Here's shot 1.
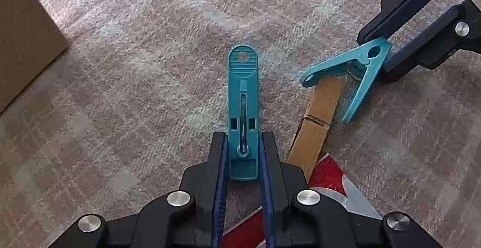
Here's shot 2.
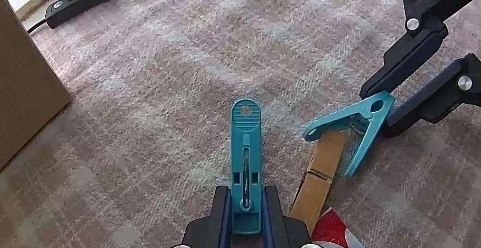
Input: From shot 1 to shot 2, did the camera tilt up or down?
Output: Up.
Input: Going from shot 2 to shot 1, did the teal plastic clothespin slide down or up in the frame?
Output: Up.
